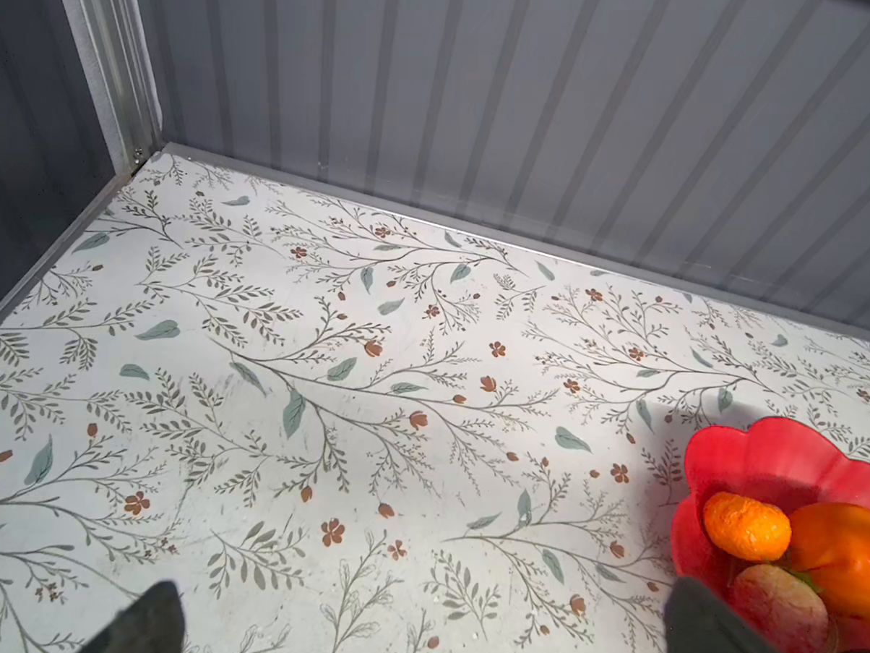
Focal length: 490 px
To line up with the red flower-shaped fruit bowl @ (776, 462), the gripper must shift right.
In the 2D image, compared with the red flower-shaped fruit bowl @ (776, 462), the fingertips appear lower.
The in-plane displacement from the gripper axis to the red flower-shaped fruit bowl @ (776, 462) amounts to 29.4 centimeters to the right and 18.3 centimeters down.
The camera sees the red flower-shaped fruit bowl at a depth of 39.9 centimeters.
